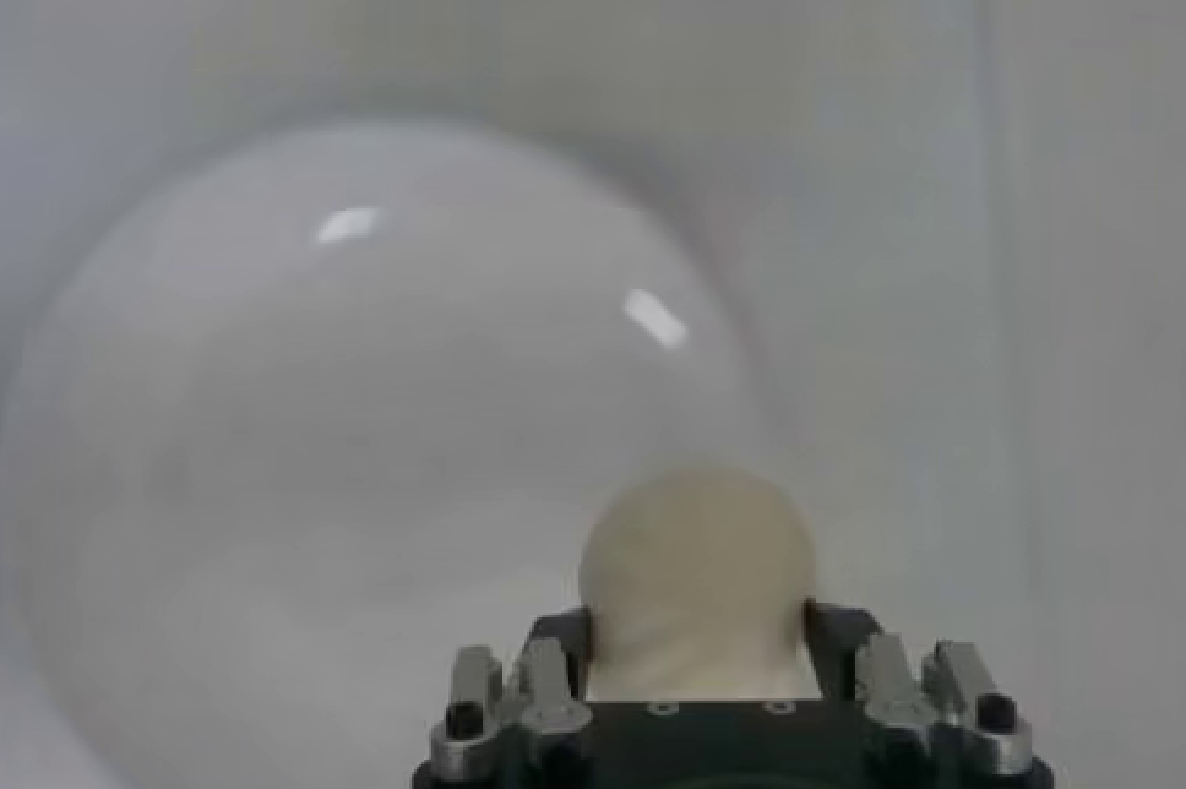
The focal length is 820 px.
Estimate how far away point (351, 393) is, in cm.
35.4
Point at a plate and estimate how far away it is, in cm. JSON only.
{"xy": [243, 515], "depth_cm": 33.5}
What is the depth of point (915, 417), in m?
0.50
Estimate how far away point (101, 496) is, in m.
0.31
